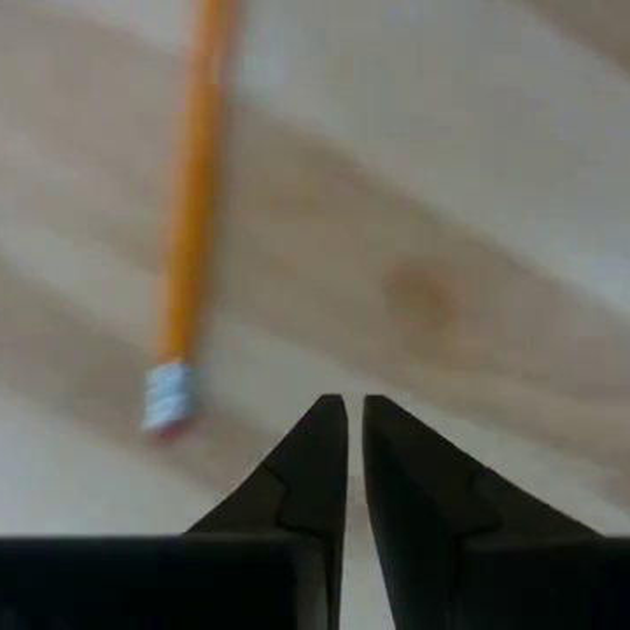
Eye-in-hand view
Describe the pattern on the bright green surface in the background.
It isn't green; it's pale brown wood grain.
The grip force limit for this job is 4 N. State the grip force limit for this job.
4 N
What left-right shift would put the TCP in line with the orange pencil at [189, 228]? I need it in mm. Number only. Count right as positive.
-36
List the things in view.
A pencil, a wooden surface and two black gripper jaws.
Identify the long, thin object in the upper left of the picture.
It is a yellow-orange pencil with an eraser on its end.
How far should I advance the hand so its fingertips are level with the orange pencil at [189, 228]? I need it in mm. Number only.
30
